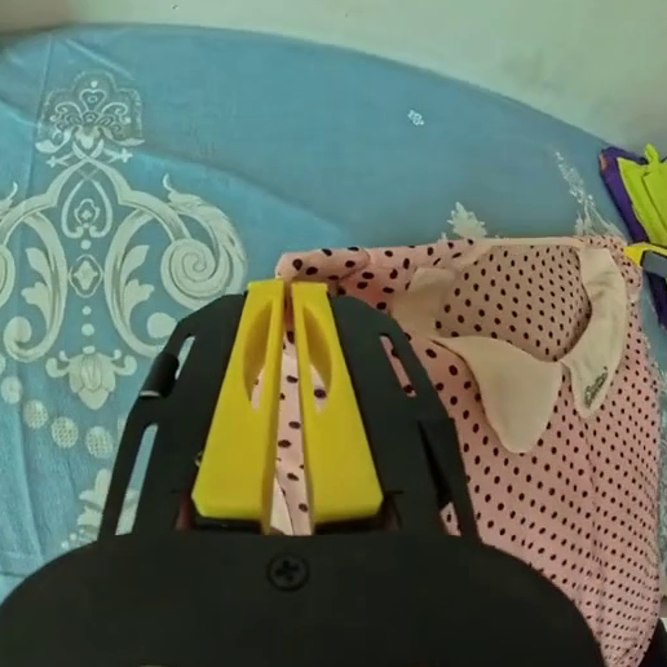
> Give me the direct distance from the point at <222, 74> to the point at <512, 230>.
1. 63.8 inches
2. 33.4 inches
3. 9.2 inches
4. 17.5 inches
4
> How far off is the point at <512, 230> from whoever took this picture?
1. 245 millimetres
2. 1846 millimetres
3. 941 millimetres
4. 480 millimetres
4
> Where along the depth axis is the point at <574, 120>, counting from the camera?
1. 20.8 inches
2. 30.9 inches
2
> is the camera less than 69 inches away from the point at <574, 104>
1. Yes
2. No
1
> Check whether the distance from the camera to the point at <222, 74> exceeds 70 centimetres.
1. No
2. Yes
1
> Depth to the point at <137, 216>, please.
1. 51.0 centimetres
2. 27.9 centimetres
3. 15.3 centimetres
2
